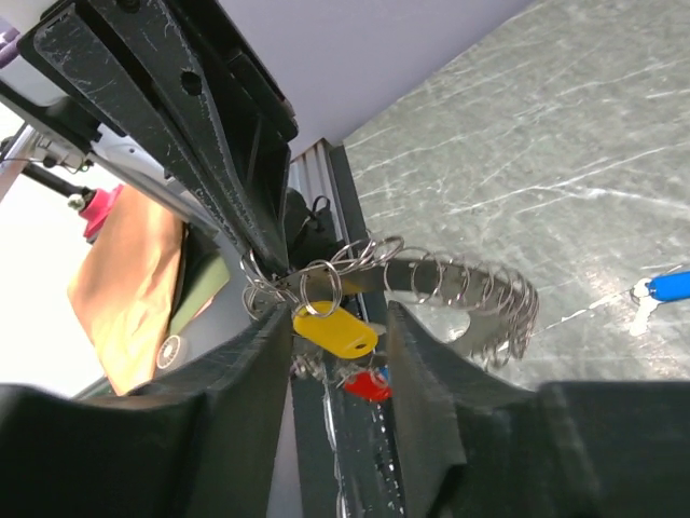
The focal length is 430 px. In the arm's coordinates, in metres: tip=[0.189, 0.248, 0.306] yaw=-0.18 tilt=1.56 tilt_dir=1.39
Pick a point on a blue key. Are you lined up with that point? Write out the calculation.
Blue key: pixel (666, 288)
Going straight down, the gripper lands at: (556, 472)
Gap right in the picture ≈ 0.128 m
Gap up in the picture ≈ 0.124 m
Picture right, in the arm's axes = (cos(yaw), sin(yaw)) = (cos(-0.18), sin(-0.18)) = (0.984, -0.179)
Picture up, in the arm's axes = (-sin(yaw), cos(yaw)) = (0.179, 0.984)
Move = gap right * picture right + gap up * picture up = 0.128 * (0.984, -0.179) + 0.124 * (0.179, 0.984) = (0.148, 0.099) m
Target = tip + move = (0.189, 0.248) + (0.148, 0.099) = (0.337, 0.347) m
Length of the move = sqrt(0.148^2 + 0.099^2) = 0.178 m
Lined up (within 0.02 m)? 0.178 >= 0.02, so no
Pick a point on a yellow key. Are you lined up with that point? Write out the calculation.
Yellow key: pixel (341, 334)
Going straight down, the gripper lands at: (556, 472)
Gap right in the picture ≈ -0.023 m
Gap up in the picture ≈ 0.013 m
Picture right, in the arm's axes = (cos(yaw), sin(yaw)) = (cos(-0.18), sin(-0.18)) = (0.984, -0.179)
Picture up, in the arm's axes = (-sin(yaw), cos(yaw)) = (0.179, 0.984)
Move = gap right * picture right + gap up * picture up = -0.023 * (0.984, -0.179) + 0.013 * (0.179, 0.984) = (-0.020, 0.017) m
Target = tip + move = (0.189, 0.248) + (-0.020, 0.017) = (0.169, 0.265) m
Length of the move = sqrt((-0.020)^2 + 0.017^2) = 0.026 m
Lined up (within 0.02 m)? 0.026 >= 0.02, so no
